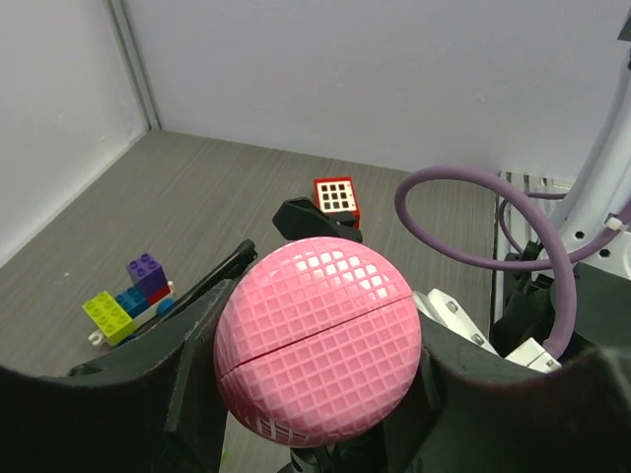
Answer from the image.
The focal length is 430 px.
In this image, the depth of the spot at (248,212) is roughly 710 millimetres.
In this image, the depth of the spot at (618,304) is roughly 218 millimetres.
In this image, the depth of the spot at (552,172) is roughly 731 millimetres.
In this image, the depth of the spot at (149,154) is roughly 839 millimetres.
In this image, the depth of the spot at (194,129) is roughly 911 millimetres.
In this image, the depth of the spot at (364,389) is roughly 85 millimetres.
